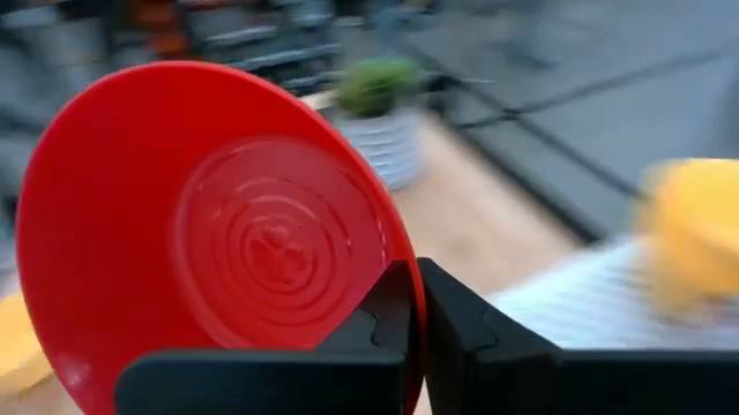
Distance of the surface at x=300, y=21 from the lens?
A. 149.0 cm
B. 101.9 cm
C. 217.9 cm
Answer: C
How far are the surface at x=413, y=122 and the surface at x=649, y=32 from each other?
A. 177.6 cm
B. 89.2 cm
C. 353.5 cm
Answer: C
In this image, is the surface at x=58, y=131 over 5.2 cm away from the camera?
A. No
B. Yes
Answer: B
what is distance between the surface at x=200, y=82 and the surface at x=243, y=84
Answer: 1.4 cm
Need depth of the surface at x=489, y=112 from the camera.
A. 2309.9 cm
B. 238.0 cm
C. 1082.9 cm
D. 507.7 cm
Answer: B
